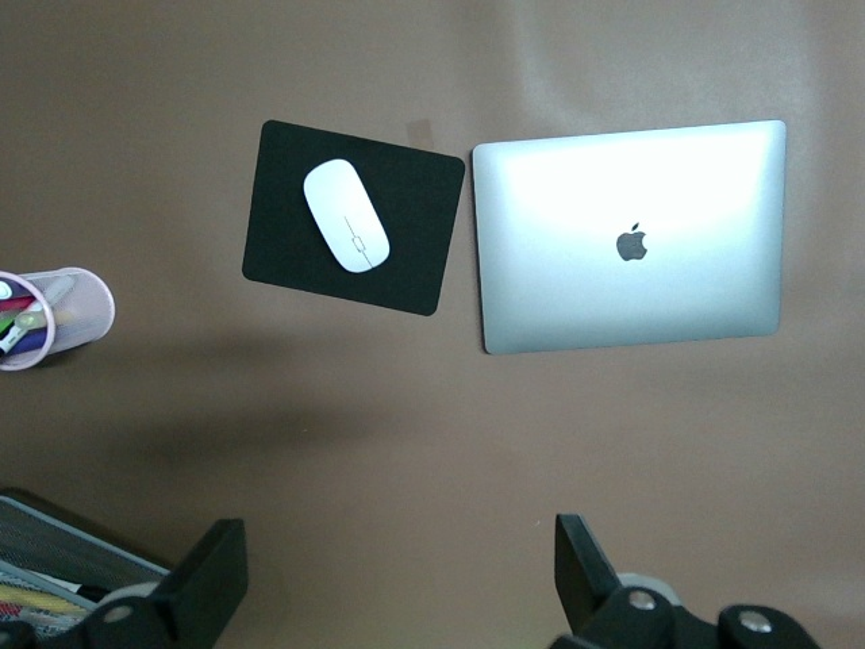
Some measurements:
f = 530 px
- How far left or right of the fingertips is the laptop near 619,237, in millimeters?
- 191 millimeters right
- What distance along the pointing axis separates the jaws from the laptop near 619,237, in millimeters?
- 367 millimeters
